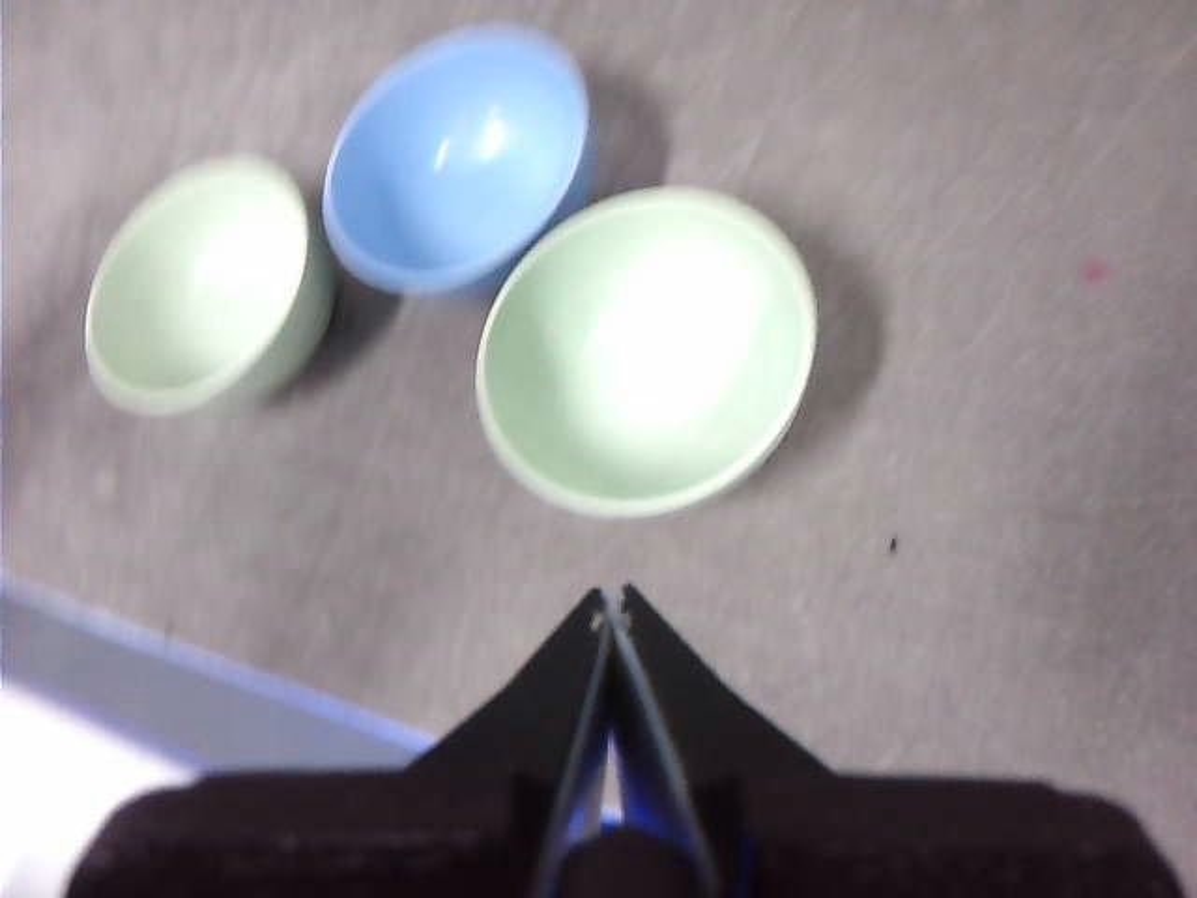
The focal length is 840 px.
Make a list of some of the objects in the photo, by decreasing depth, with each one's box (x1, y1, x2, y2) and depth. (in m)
- light green bowl: [84, 157, 333, 415], 0.479 m
- blue bowl: [324, 24, 591, 294], 0.456 m
- light green bowl: [477, 187, 815, 516], 0.387 m

